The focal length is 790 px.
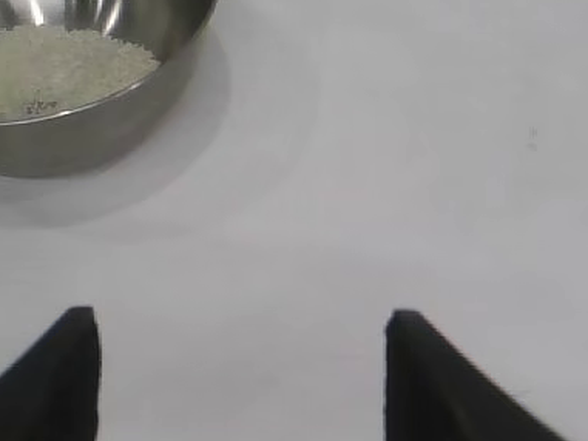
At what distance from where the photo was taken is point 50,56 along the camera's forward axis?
0.47 m

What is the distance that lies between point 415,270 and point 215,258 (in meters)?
0.10

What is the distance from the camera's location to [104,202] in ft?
1.35

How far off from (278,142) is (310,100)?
0.125 feet

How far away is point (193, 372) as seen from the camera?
356 millimetres

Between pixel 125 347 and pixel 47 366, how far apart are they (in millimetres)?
270

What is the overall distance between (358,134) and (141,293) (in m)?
0.15

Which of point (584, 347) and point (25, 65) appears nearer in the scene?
point (584, 347)

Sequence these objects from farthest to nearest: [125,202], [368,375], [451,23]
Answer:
[451,23] → [125,202] → [368,375]

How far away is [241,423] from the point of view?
343 millimetres

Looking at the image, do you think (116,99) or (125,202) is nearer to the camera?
(116,99)

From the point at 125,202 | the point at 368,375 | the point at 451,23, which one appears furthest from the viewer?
the point at 451,23

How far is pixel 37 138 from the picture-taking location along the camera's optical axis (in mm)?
360

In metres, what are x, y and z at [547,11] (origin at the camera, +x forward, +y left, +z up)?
(0.514, -0.163, 0.135)

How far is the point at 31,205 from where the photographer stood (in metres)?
0.41

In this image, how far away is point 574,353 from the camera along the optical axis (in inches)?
14.46

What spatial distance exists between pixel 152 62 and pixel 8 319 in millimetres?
179

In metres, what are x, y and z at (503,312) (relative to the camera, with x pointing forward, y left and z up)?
(0.379, -0.097, -0.042)

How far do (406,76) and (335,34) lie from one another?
0.186 feet

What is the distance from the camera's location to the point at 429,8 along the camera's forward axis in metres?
0.52

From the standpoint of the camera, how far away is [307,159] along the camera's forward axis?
17.03 inches

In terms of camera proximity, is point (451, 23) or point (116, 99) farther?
point (451, 23)

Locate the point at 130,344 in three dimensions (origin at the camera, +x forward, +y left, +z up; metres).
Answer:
(0.363, 0.075, -0.056)
